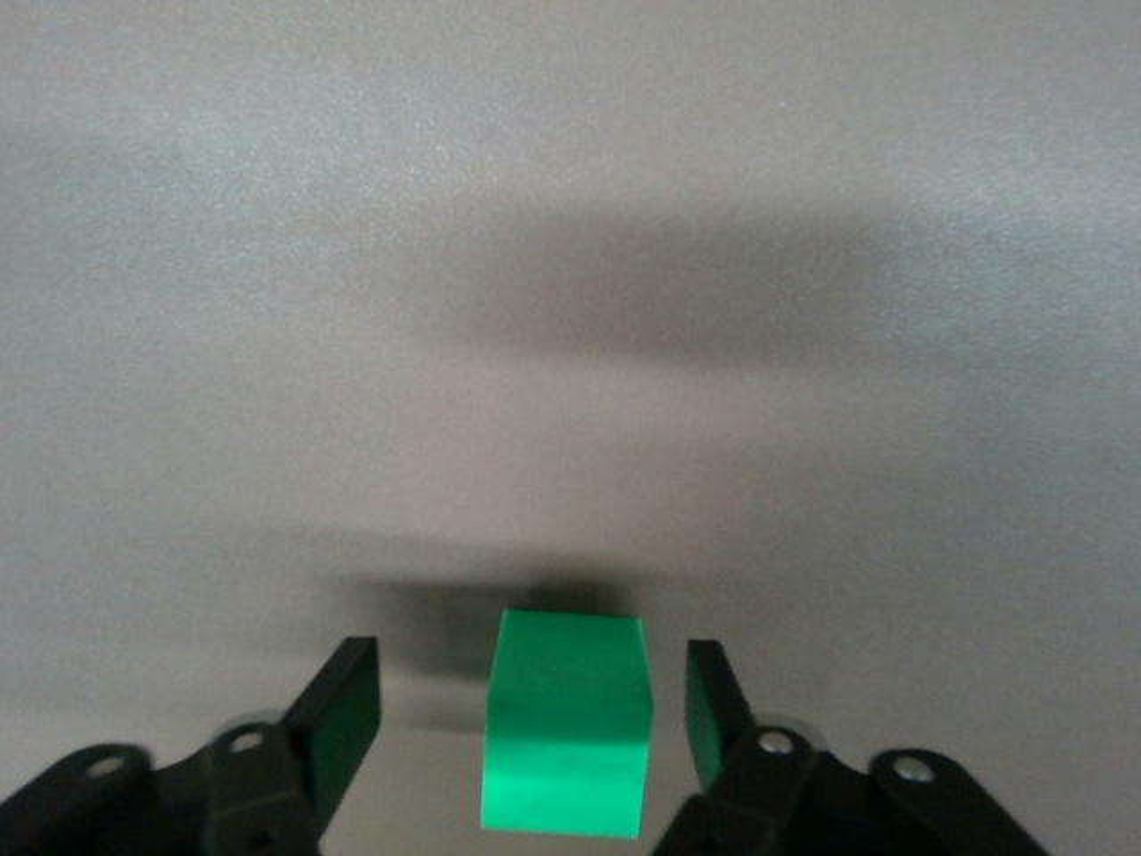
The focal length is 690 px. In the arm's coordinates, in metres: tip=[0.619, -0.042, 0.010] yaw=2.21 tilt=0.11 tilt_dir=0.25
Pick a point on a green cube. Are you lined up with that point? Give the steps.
Green cube: pixel (567, 739)
Spot straight below the gripper: (532, 696)
Offset right in the picture: about 0.010 m
Offset up in the picture: about 0.008 m (measured in the arm's xy plane; from this camera angle, the point appears below the landing spot)
Picture right, in the arm's axes = (cos(yaw), sin(yaw)) = (cos(2.21), sin(2.21)) = (-0.597, 0.803)
Picture up, in the arm's axes = (-sin(yaw), cos(yaw)) = (-0.803, -0.597)
Move = offset right * picture right + offset up * picture up = 0.010 * (-0.597, 0.803) + 0.008 * (-0.803, -0.597) = (-0.012, 0.003) m
New position = tip + move = (0.619, -0.042) + (-0.012, 0.003) = (0.607, -0.039) m
Distance to move = sqrt((-0.012)^2 + 0.003^2) = 0.012 m
Lined up (within 0.02 m)? 0.012 < 0.02, so yes
